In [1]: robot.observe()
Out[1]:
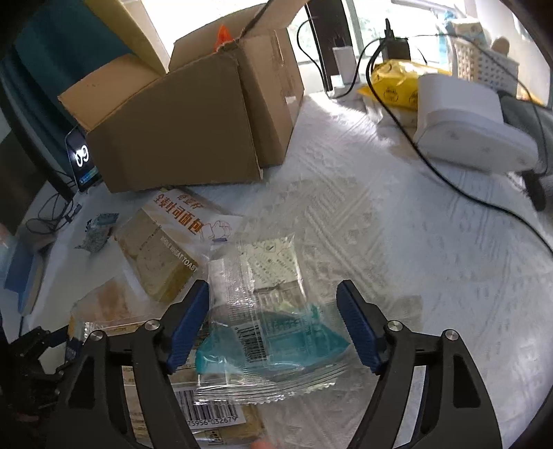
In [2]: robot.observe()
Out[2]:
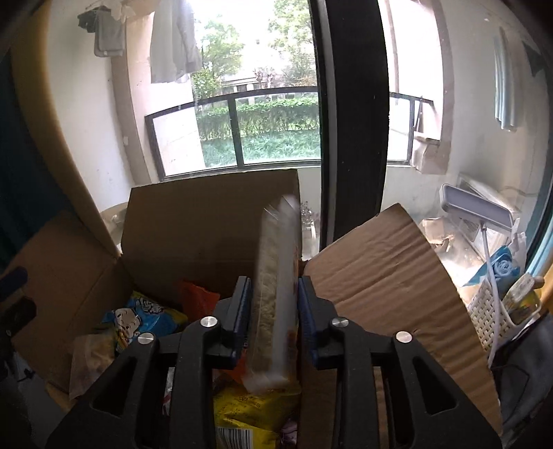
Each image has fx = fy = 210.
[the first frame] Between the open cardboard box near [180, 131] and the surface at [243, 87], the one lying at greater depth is the open cardboard box near [180, 131].
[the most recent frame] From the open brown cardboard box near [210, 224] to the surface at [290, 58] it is 157.1 cm.
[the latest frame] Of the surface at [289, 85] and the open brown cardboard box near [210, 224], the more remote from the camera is the surface at [289, 85].
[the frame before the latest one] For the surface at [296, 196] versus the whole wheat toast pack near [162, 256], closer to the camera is the whole wheat toast pack near [162, 256].
